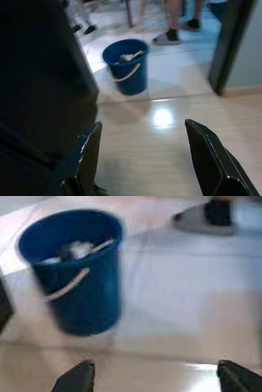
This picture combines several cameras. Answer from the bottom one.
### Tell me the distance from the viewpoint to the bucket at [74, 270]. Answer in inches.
39.2 in

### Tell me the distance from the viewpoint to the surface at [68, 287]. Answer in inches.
40.1 in

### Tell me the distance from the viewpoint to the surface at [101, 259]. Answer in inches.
40.2 in

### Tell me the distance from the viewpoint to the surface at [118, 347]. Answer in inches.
45.1 in

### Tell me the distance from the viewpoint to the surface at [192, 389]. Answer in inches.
39.5 in

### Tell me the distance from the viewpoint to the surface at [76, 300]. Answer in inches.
42.7 in

